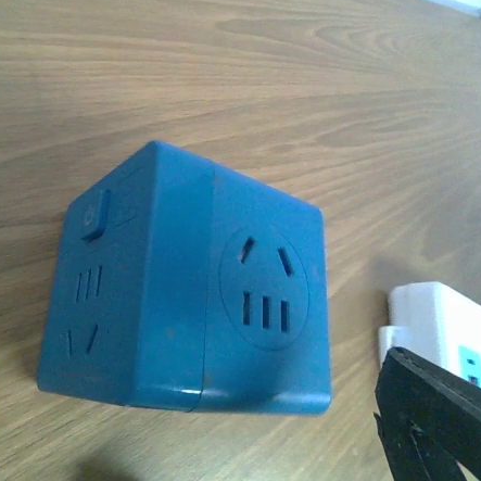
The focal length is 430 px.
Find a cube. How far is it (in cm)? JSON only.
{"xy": [191, 307], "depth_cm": 8.3}
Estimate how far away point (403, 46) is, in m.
0.38
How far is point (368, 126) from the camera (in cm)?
29.7
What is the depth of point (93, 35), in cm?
16.8
